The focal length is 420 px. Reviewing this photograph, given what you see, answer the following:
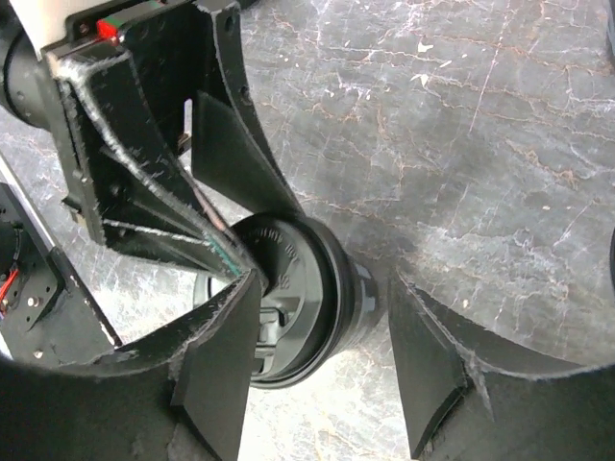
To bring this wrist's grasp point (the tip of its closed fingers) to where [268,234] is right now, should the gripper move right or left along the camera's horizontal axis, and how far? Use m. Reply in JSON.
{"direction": "left", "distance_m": 0.025}

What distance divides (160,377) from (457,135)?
25.5cm

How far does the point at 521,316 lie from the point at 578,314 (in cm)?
3.0

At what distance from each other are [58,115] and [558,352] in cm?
26.5

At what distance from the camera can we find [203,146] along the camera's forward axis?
0.23m

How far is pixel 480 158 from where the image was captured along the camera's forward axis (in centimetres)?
26.3

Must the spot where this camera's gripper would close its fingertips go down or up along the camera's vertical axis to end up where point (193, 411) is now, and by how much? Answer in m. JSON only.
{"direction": "down", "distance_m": 0.019}

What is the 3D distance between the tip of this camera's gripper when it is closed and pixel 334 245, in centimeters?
4.9

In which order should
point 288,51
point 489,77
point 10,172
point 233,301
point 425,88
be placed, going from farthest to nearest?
point 10,172 → point 288,51 → point 425,88 → point 489,77 → point 233,301

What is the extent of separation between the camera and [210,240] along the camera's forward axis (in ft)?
0.61

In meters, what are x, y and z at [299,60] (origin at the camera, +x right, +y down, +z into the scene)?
(-0.006, -0.143, 0.349)

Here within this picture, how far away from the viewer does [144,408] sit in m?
0.06

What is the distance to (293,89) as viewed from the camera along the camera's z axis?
34.6cm

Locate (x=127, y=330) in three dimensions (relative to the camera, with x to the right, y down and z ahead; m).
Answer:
(-0.164, 0.092, 0.386)

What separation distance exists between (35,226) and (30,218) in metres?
0.01

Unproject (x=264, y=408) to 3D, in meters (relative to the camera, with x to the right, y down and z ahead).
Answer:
(-0.031, 0.131, 0.305)

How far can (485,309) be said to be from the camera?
24.6cm

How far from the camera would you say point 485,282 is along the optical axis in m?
0.25

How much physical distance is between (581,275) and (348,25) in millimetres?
250

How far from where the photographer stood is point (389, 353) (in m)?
0.27

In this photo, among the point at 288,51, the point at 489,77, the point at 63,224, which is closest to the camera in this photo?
the point at 489,77

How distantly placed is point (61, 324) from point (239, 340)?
1.257ft

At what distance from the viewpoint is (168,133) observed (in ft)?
0.69

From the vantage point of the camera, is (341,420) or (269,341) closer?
(269,341)

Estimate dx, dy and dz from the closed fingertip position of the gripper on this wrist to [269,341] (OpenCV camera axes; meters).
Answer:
(-0.023, 0.035, 0.046)

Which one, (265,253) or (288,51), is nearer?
(265,253)

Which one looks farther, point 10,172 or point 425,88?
point 10,172
